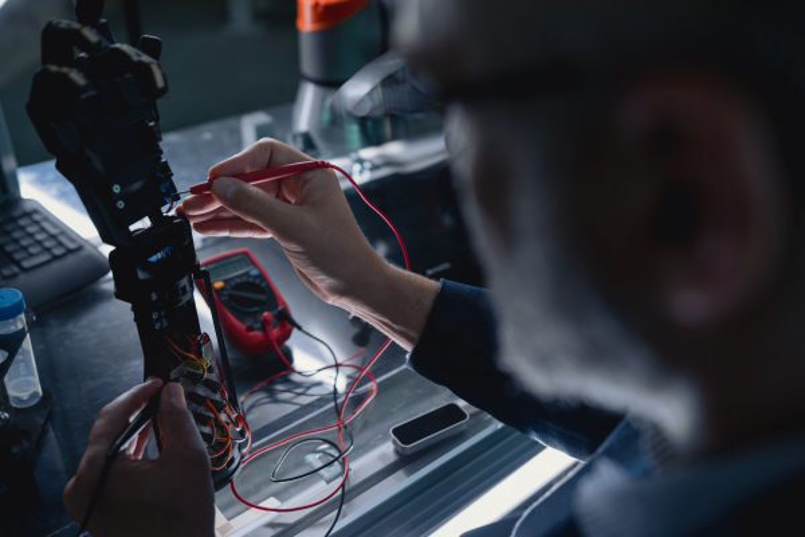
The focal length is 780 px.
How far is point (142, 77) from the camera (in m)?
0.448
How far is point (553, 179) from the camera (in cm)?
40.0
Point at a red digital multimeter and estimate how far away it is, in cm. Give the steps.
Position in the image: (246, 302)
Edge pixels: (222, 254), (271, 352)
Span in pixels = √((271 - 222)² + (352 - 254)²) = 110 px
Real span ≈ 9.5 cm
Distance from the camera = focal length × real span / span in pixels = 780 × 9.5 / 110 = 67.4 cm
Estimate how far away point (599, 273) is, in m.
0.409
